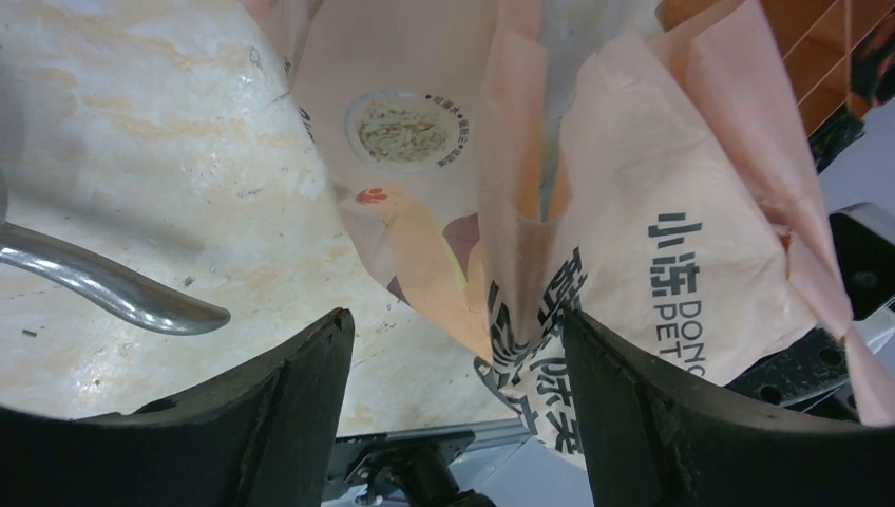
**Tell me the sideways distance I'd have to cover to line up with the bag at (591, 211). [metres]**
0.041 meters to the right.

**How far away along the pointing direction is the bag at (591, 211) from the gripper fingertips in metres?**
0.017 meters.

